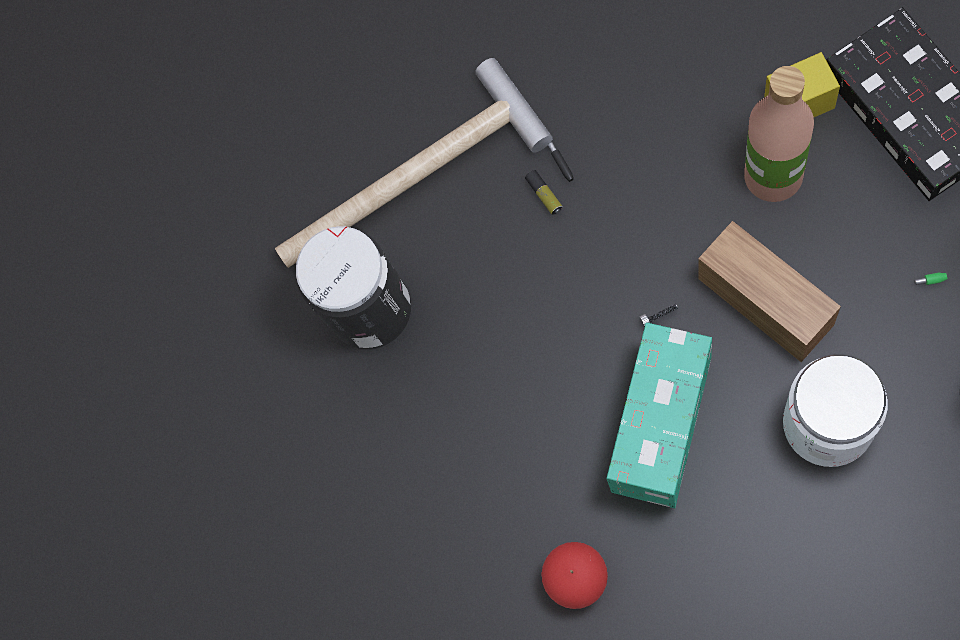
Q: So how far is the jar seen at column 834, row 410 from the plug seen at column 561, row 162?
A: 0.40 m
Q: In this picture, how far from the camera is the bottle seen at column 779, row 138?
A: 1.37 m
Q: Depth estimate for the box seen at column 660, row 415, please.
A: 1.39 m
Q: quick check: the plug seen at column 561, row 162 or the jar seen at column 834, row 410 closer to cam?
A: The jar
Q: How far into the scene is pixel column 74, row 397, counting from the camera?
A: 1.57 m
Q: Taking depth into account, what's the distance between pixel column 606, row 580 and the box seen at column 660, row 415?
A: 0.17 m
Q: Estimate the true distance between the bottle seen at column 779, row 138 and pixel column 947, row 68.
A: 0.24 m
